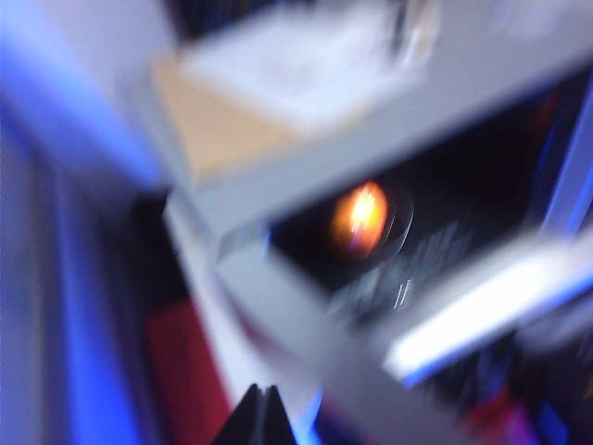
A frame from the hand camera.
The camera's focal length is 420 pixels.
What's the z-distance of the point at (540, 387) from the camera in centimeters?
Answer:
Measured from the camera, the point at (540, 387) is 62.1cm away.
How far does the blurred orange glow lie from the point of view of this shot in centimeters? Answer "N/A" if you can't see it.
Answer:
Along the camera's viewing axis, the blurred orange glow is 47.8cm out.
